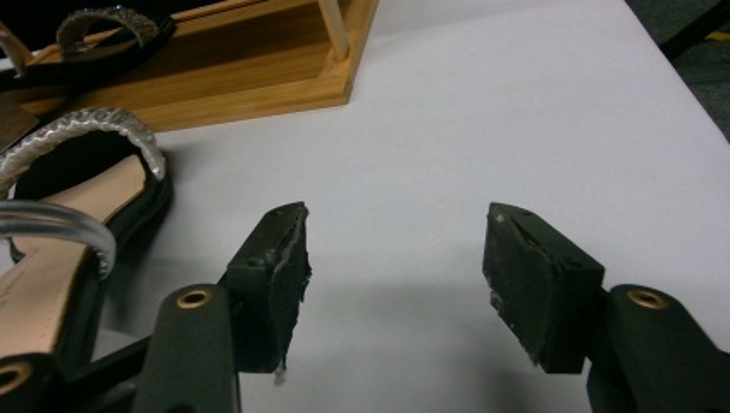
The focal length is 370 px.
between point [429, 369] and point [274, 64] which is further from camera point [274, 64]
Let me know whether point [415, 23] is farther from the camera than 500 millimeters. No.
Find the depth of point [360, 286]. Give it in mm. Just the number. 141
From the camera's viewpoint, is point [321, 197] closer in than point [462, 271]? No.
